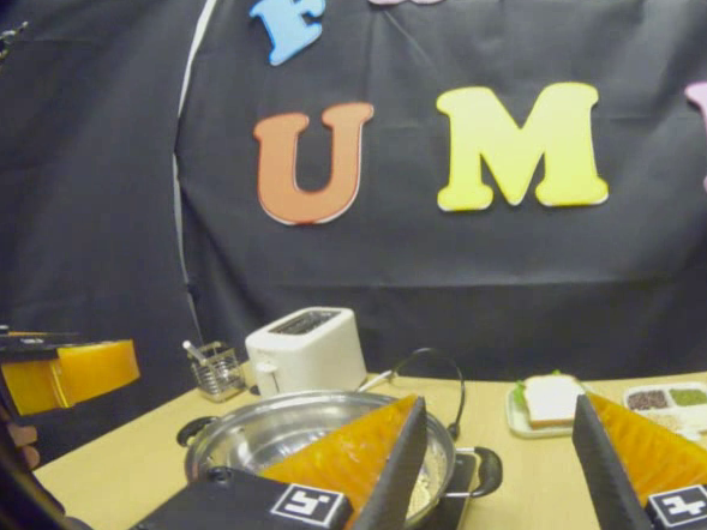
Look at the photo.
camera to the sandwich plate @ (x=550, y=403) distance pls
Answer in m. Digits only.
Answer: 0.480
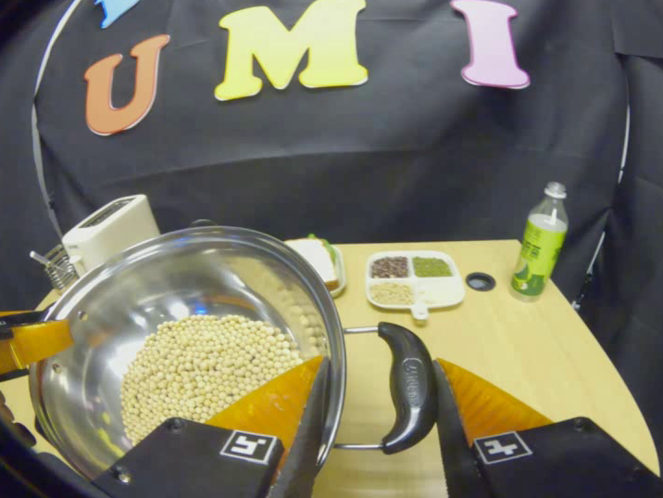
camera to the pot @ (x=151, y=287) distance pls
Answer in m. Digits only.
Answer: 0.243
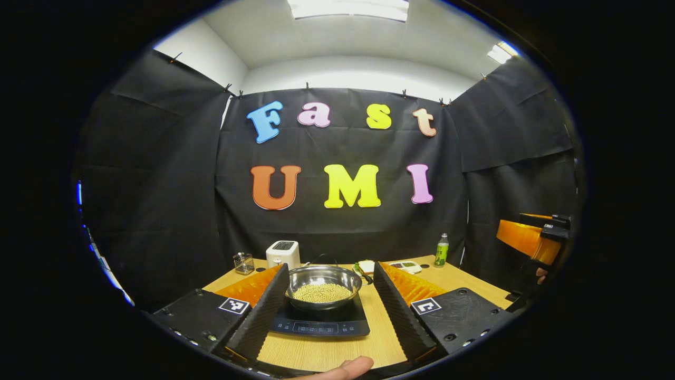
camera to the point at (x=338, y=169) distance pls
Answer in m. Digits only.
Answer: 1.032
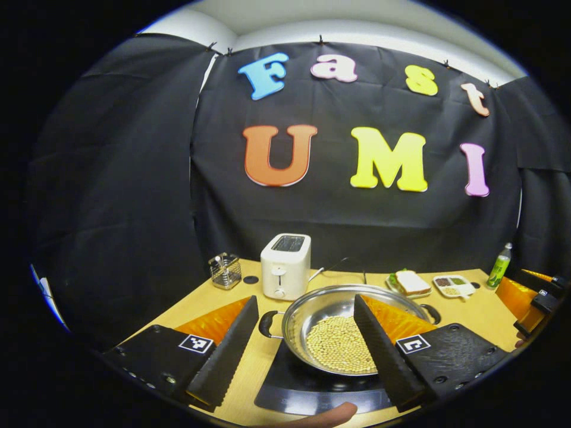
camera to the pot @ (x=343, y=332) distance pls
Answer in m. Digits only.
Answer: 0.284
